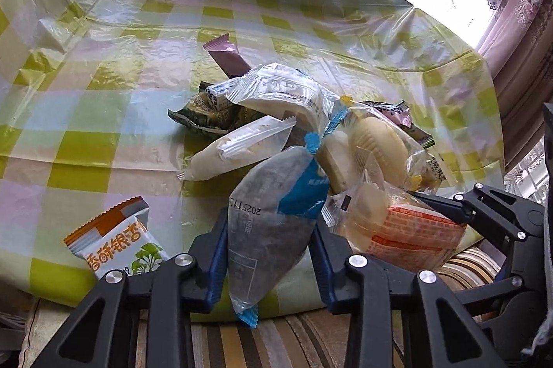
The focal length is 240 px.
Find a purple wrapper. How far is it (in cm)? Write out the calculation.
Pixel: (227, 57)
Edges: (217, 64), (238, 50)
Size in pixels = √((238 - 217)² + (64 - 50)²) = 25 px
True size ≈ 2.3 cm
Distance from the camera = focal length × true size / size in pixels = 240 × 2.3 / 25 = 22.1 cm
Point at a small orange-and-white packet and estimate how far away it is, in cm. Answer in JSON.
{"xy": [117, 242], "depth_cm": 10.1}
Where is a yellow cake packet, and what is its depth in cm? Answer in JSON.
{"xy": [379, 149], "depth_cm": 18.4}
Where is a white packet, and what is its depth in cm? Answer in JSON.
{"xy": [281, 94], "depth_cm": 16.8}
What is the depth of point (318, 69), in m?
0.327
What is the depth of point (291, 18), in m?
0.457
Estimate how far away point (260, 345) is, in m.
0.103
